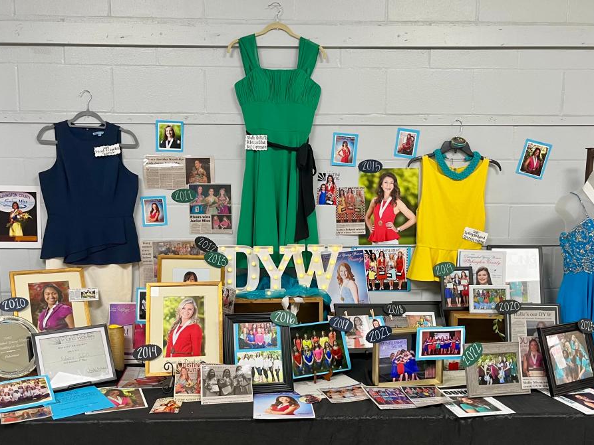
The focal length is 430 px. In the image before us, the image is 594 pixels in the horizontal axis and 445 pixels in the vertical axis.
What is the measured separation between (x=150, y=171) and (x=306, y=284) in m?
0.90

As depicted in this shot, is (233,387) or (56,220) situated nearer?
(233,387)

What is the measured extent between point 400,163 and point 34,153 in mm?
1691

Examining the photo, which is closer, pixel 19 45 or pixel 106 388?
pixel 106 388

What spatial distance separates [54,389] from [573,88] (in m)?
2.57

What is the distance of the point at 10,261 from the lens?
1991 millimetres

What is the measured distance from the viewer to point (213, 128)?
2.00 meters

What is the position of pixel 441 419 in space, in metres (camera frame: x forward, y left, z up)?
(1.42, -0.48, -0.66)

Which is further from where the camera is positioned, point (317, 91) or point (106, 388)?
point (317, 91)

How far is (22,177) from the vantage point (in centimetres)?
197

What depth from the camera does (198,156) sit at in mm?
2007

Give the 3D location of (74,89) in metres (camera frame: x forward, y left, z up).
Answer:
(1.95, 1.01, 0.61)

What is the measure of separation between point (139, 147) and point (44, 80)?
506mm

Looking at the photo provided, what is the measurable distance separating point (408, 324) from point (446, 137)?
2.99ft

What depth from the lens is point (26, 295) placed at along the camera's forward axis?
177 cm

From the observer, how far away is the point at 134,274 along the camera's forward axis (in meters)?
2.02

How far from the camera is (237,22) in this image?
195 cm

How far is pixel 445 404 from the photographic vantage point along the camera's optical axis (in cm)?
149

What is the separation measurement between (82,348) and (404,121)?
1677 millimetres

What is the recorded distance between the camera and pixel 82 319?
183 cm

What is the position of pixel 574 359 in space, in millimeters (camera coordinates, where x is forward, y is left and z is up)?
(1612, -1049, -519)
